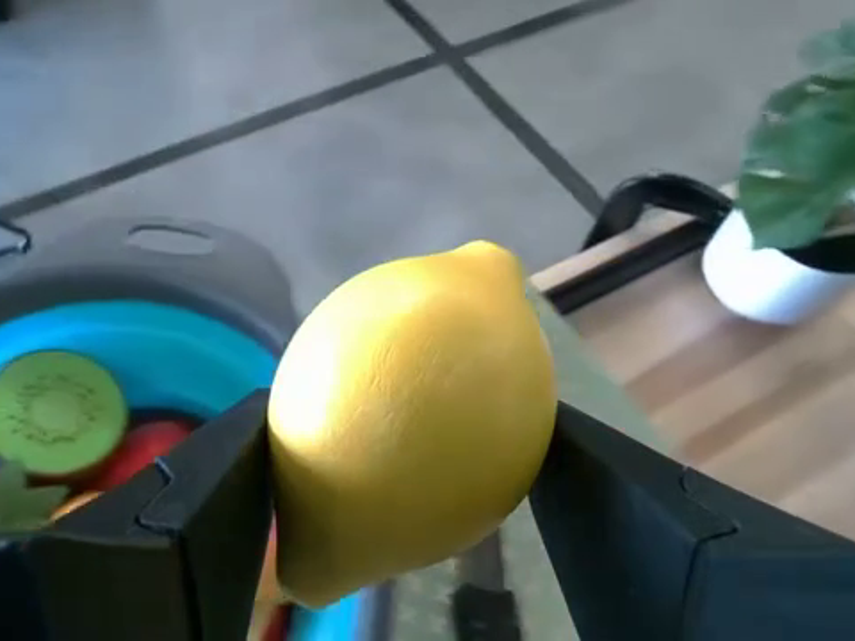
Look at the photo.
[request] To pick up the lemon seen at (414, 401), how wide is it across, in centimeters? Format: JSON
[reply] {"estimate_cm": 4.3}
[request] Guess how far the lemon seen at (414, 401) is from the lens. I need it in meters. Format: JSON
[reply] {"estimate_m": 0.077}
